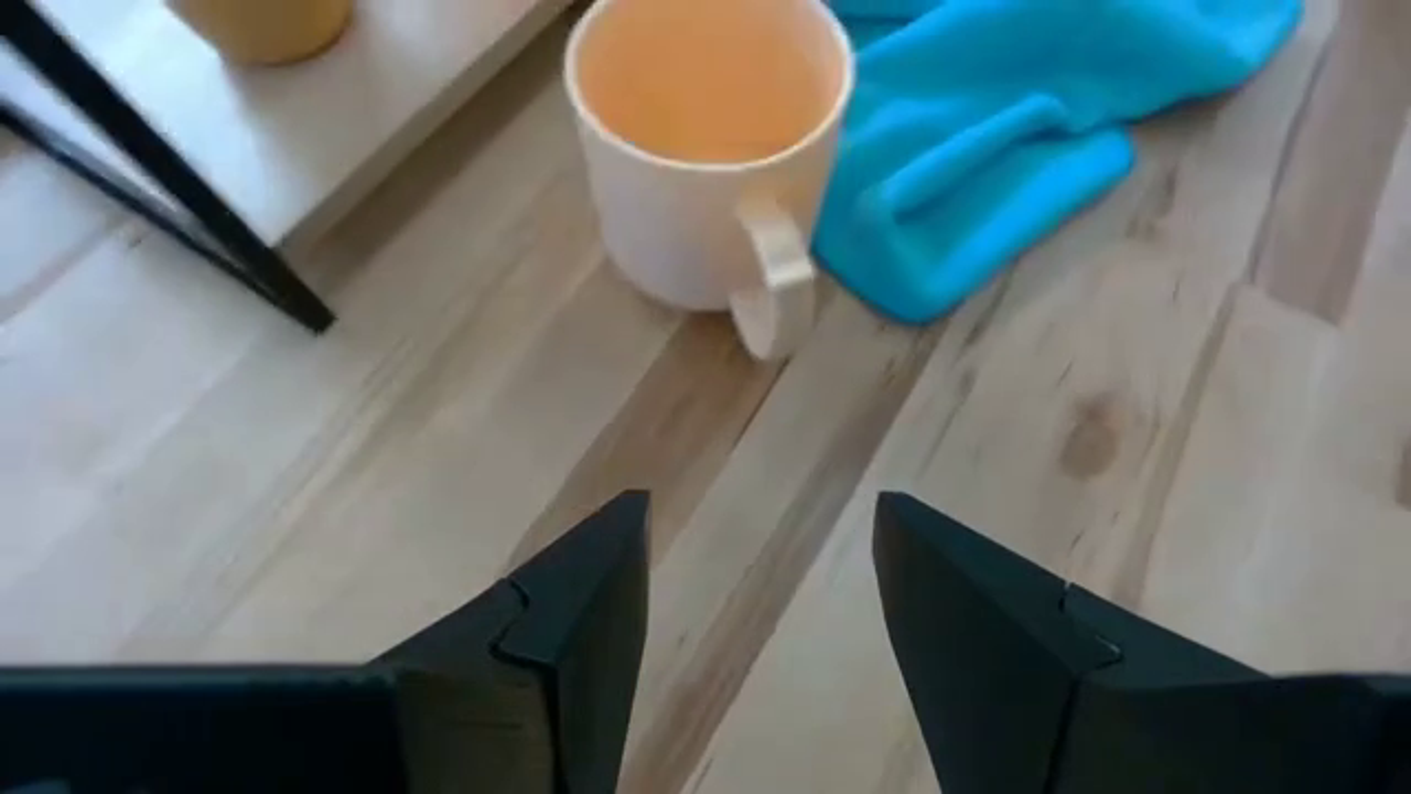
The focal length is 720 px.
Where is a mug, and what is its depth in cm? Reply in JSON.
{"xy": [708, 80], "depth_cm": 25.9}
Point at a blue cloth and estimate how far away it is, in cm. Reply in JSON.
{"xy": [1006, 84], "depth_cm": 31.3}
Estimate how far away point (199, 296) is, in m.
0.283
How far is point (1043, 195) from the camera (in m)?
0.296
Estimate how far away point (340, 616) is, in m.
0.236
